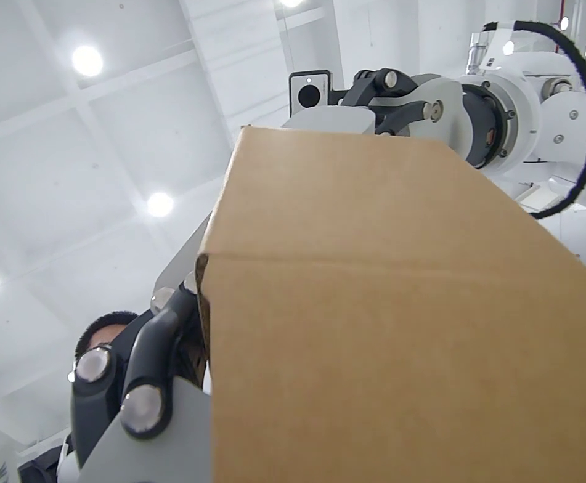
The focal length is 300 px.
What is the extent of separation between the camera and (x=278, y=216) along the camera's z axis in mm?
72

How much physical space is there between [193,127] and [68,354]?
4.078 metres

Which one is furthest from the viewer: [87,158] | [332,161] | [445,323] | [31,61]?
[87,158]

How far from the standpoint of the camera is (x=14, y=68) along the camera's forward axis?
254.4cm

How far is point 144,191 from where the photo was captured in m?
3.806

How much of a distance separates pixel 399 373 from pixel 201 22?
405.5 cm

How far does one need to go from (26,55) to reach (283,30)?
2.993 m

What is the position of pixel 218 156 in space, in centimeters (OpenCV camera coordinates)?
(-108.2, -117.9, 400.6)

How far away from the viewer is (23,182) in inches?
121.82

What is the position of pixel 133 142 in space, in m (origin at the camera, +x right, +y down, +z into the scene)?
(-2.050, -1.234, 3.458)

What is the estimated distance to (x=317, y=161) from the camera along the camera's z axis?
0.305 feet

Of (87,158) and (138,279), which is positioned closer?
(87,158)

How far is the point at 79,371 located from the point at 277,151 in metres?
0.080

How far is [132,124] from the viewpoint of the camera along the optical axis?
3.355 meters

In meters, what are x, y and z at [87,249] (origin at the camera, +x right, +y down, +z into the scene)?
(-2.870, 0.146, 3.818)

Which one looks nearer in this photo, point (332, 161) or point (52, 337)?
point (332, 161)

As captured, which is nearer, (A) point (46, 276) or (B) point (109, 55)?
(B) point (109, 55)

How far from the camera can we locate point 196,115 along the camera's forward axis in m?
3.639

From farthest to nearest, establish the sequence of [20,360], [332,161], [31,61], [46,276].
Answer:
[20,360] > [46,276] > [31,61] > [332,161]

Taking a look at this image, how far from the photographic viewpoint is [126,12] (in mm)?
2802

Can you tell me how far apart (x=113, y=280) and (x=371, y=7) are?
208.84 inches

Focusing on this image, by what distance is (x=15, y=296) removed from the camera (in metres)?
3.738

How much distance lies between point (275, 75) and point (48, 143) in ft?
9.518
